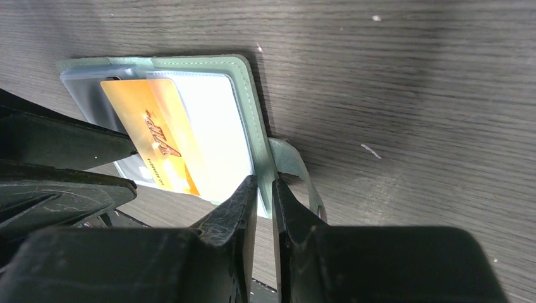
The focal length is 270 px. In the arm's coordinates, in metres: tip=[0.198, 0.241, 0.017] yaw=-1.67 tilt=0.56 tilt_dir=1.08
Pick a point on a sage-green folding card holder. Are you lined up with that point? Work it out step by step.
Sage-green folding card holder: pixel (276, 157)
Spot straight below the gripper: (263, 183)
Error right in the image ≈ 0.006 m
Error up in the image ≈ 0.020 m
Image right, in the arm's axes = (cos(yaw), sin(yaw)) = (cos(-1.67), sin(-1.67)) = (-0.099, -0.995)
Image up, in the arm's axes = (-sin(yaw), cos(yaw)) = (0.995, -0.099)
Move = error right · image right + error up · image up = 0.006 · (-0.099, -0.995) + 0.020 · (0.995, -0.099) = (0.019, -0.008) m
New position = tip + move = (0.198, 0.241) + (0.019, -0.008) = (0.217, 0.233) m
Length of the move = √(0.019² + (-0.008)²) = 0.021 m
Lined up (within 0.02 m)? 0.021 ≥ 0.02, so no
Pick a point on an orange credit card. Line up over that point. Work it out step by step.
Orange credit card: pixel (129, 93)
Spot straight below the gripper: (263, 183)
Error right in the image ≈ -0.079 m
Error up in the image ≈ 0.038 m
Image right, in the arm's axes = (cos(yaw), sin(yaw)) = (cos(-1.67), sin(-1.67)) = (-0.099, -0.995)
Image up, in the arm's axes = (-sin(yaw), cos(yaw)) = (0.995, -0.099)
Move = error right · image right + error up · image up = -0.079 · (-0.099, -0.995) + 0.038 · (0.995, -0.099) = (0.046, 0.075) m
New position = tip + move = (0.198, 0.241) + (0.046, 0.075) = (0.244, 0.316) m
Length of the move = √(0.046² + 0.075²) = 0.088 m
Already lined up (within 0.02 m)? 0.088 ≥ 0.02, so no
